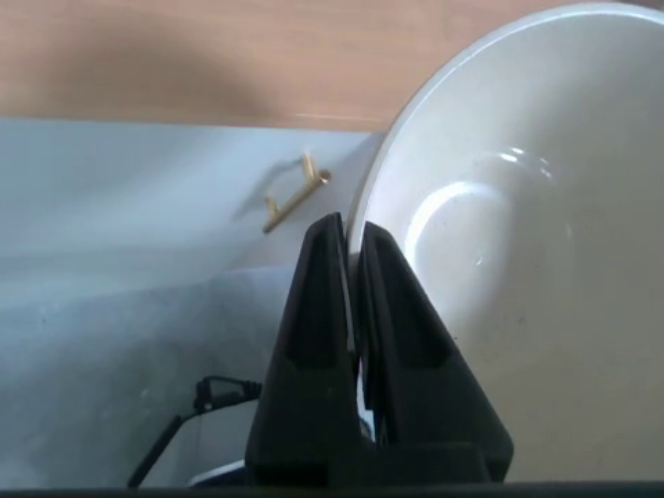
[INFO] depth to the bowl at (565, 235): 200 mm
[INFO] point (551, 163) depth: 193 mm
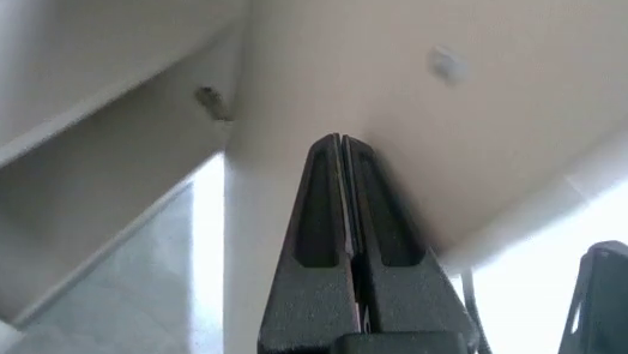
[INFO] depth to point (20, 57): 339 mm
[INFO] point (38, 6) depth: 375 mm
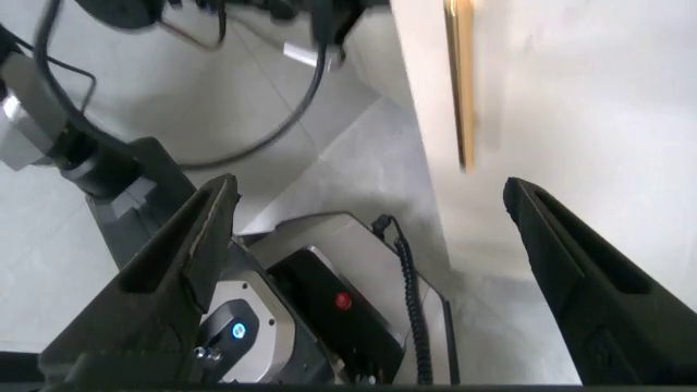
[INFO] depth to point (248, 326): 494 mm
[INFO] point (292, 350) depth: 492 mm
